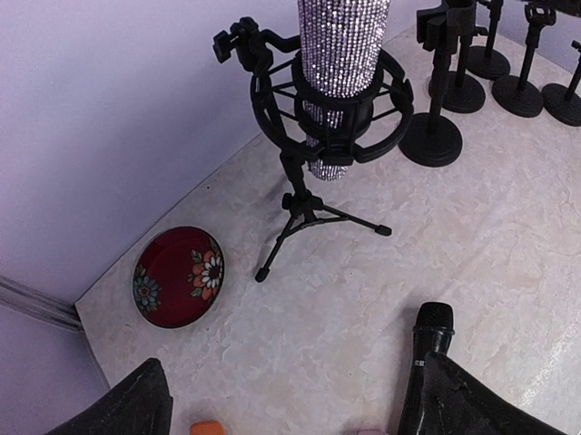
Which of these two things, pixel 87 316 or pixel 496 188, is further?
pixel 87 316

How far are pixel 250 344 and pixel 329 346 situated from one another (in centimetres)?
10.4

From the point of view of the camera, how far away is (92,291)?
19.21 inches

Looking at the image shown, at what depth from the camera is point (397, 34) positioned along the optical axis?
0.645 metres

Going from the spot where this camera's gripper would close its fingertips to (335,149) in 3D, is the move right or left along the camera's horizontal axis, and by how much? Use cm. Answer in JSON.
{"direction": "right", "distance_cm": 2.3}

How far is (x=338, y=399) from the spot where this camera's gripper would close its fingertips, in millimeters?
301

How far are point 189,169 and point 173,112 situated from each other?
0.361 feet

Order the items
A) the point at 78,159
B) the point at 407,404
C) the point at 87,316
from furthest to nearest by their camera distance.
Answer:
the point at 87,316
the point at 78,159
the point at 407,404

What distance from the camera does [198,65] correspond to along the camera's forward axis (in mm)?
402

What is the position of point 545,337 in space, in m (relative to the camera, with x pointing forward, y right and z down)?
(0.305, 0.329, 0.155)

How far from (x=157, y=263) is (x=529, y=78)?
81.3cm

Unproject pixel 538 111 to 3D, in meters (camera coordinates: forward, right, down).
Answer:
(0.457, 0.467, -0.203)

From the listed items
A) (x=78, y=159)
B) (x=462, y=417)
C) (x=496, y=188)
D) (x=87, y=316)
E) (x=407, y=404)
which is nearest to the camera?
(x=462, y=417)

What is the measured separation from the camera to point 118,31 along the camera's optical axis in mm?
297

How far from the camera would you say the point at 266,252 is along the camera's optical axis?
0.454 m

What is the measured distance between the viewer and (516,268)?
358mm

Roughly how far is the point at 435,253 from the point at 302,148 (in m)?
0.304

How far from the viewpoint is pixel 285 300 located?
0.415 m

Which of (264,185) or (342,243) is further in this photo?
(264,185)

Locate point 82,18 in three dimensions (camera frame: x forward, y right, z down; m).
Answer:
(0.257, -0.235, -0.224)

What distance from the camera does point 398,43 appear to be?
63.0 cm

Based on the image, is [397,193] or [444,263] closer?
[444,263]

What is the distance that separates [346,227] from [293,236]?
7.6cm

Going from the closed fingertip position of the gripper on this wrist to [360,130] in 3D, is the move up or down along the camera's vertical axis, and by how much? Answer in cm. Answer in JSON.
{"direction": "up", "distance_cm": 10.2}

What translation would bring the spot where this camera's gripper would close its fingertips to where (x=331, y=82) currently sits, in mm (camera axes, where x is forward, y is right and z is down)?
(55, 19, -119)

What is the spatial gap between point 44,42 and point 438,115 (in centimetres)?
52.8

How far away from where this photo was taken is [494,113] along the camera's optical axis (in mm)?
485
